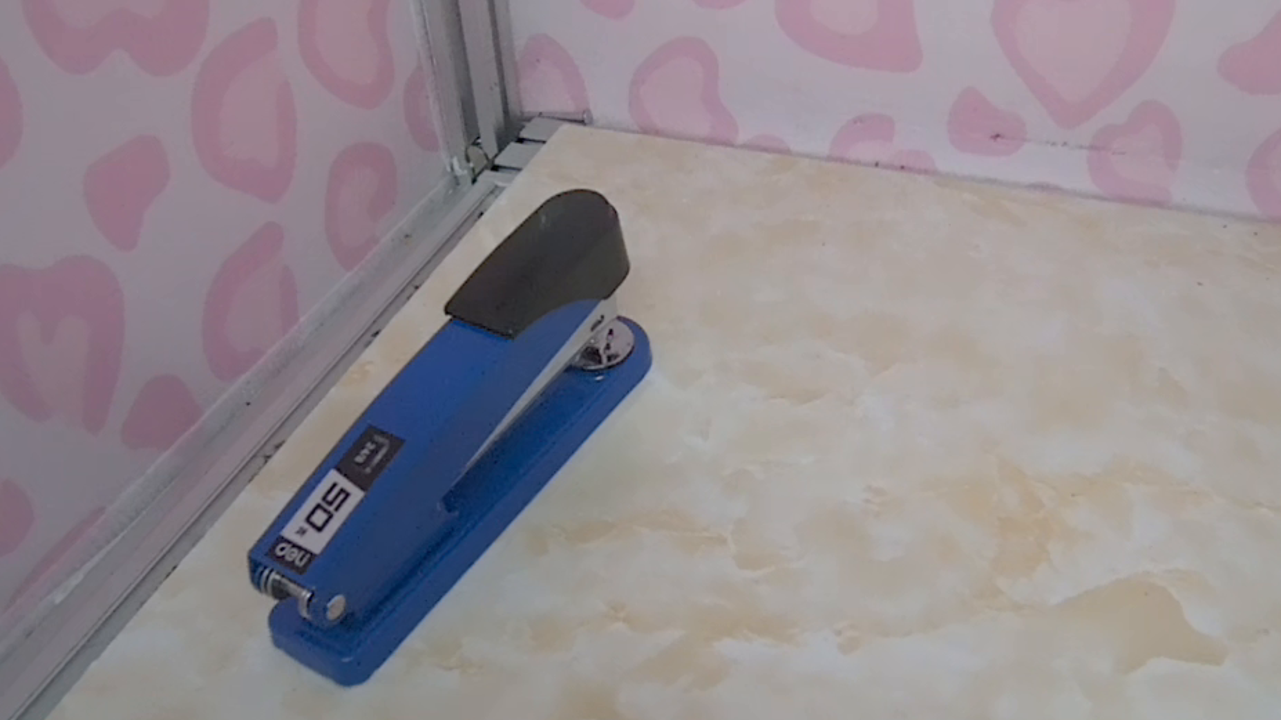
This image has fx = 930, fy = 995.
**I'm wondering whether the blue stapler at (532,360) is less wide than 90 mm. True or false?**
True

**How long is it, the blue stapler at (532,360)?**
146 mm.

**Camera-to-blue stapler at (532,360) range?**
About 275 mm.

